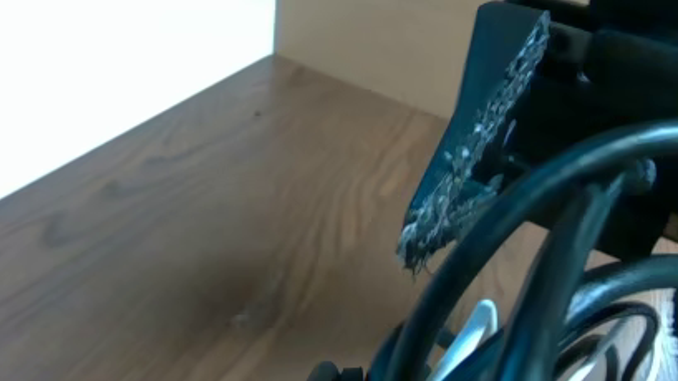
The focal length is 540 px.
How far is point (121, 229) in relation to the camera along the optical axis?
595 millimetres

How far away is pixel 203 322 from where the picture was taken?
1.686ft

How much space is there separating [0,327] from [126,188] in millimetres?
214

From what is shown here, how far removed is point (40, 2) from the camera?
562 millimetres

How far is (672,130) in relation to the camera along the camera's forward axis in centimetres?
8.1

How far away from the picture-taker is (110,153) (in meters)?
0.70

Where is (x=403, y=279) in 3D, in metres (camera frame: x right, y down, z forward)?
(0.073, 0.099, 0.599)

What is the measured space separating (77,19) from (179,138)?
0.646 ft

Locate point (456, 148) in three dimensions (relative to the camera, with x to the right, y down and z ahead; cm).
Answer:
(2.7, -1.0, 12.1)

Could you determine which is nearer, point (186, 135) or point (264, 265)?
point (264, 265)

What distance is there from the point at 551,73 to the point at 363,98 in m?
0.79

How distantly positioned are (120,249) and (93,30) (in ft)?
0.84

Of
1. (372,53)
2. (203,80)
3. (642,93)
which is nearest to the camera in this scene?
(642,93)

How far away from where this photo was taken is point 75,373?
1.494 ft

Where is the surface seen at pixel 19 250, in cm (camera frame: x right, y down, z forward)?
(-31.6, 6.0, 55.1)

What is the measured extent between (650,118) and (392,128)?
0.72 m

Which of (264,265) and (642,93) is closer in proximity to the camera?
(642,93)

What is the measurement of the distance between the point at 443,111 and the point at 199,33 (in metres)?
0.41

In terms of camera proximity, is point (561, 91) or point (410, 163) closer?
point (561, 91)

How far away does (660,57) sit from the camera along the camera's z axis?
13.9cm

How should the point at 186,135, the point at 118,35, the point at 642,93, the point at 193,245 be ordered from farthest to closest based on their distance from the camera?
the point at 186,135 → the point at 118,35 → the point at 193,245 → the point at 642,93

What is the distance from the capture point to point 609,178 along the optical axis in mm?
81

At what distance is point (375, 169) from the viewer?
766mm
